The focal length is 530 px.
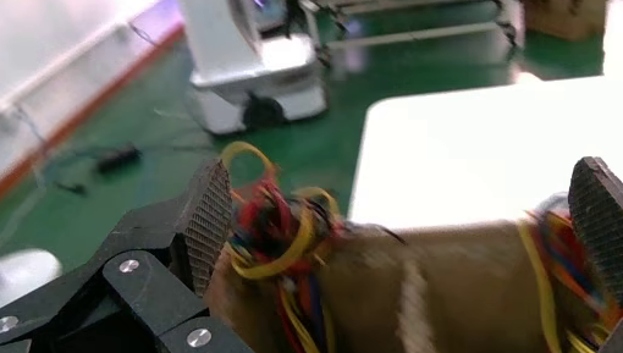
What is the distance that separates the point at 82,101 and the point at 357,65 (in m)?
1.692

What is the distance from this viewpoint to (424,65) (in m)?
2.928

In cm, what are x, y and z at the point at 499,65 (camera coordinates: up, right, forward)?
(59.3, 100.1, 273.0)

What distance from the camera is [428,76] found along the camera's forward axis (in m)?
2.806

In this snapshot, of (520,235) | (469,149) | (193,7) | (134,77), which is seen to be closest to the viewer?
(520,235)

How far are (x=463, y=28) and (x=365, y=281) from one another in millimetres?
2970

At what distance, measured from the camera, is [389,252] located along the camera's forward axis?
28.7cm

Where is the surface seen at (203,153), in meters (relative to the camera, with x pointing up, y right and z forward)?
(0.118, -0.524, 2.685)

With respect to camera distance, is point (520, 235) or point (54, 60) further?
point (54, 60)

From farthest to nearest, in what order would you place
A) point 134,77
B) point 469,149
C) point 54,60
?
point 134,77, point 54,60, point 469,149

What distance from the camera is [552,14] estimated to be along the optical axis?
2733mm

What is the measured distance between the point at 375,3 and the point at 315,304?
12.172 feet

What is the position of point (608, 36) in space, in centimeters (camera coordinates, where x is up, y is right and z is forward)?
(77.4, 164.1, 274.6)

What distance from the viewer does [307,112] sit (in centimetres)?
264.8

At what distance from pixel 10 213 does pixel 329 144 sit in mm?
1535

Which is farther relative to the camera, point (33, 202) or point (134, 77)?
point (134, 77)

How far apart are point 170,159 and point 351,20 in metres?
1.755

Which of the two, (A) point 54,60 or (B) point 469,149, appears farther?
(A) point 54,60

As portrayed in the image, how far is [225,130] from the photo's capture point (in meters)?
2.717

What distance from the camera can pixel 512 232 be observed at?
0.266 meters

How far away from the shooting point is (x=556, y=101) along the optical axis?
2.813 feet

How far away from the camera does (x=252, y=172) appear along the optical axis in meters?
2.425

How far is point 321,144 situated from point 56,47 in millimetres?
1745
